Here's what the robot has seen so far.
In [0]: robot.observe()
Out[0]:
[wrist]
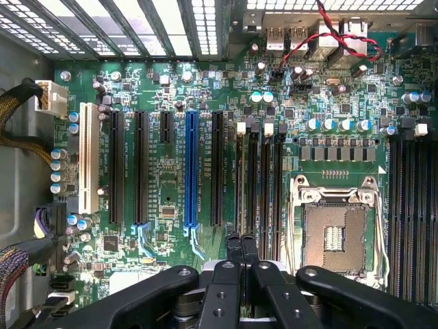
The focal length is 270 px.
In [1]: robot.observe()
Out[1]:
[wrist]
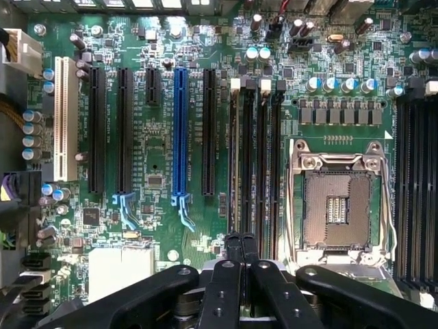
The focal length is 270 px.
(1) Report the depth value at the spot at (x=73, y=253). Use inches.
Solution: 7.8
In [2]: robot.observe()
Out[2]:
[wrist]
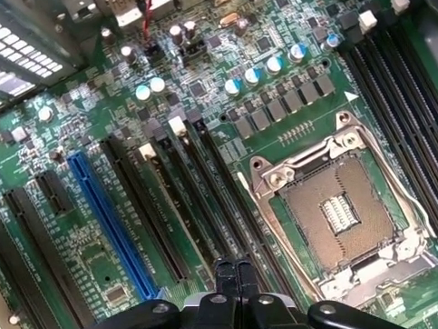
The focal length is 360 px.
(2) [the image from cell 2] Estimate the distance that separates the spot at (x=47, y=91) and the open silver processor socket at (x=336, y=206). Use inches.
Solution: 7.0
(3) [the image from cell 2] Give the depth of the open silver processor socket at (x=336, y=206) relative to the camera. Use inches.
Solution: 8.1
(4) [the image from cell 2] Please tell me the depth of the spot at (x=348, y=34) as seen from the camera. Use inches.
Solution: 7.5
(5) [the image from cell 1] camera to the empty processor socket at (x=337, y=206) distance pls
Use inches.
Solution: 7.8
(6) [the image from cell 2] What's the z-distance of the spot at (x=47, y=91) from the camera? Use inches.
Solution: 7.9
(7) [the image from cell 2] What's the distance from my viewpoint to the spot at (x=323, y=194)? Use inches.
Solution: 8.0
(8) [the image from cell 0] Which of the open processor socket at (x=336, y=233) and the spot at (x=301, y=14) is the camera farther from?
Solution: open processor socket at (x=336, y=233)
